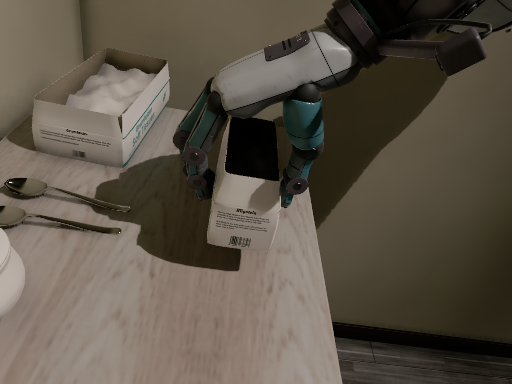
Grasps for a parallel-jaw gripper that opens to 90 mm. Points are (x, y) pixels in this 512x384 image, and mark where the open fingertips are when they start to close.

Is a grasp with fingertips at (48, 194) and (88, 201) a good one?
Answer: No

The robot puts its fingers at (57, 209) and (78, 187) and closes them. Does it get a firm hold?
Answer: Yes

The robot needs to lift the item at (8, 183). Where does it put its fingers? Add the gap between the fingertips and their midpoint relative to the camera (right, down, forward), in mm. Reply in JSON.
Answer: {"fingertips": [[47, 210], [68, 183]], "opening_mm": 52, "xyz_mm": [-224, 5, 439]}

